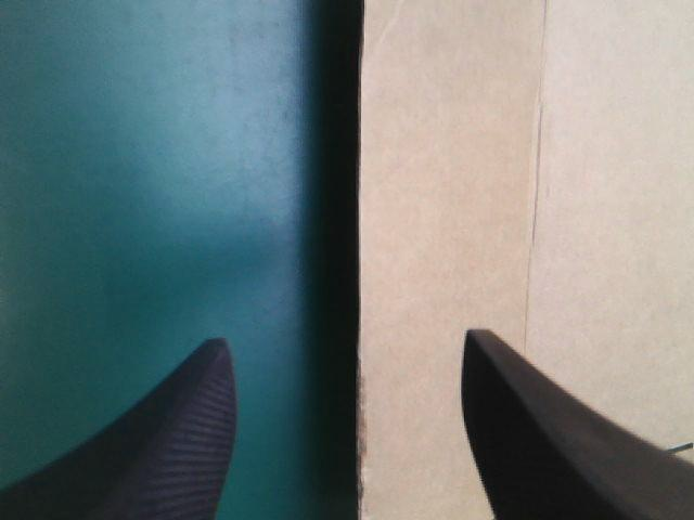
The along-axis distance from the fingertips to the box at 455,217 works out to 11 cm.
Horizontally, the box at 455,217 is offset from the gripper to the right.
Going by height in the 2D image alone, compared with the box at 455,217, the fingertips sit lower.
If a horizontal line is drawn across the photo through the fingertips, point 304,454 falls below it.
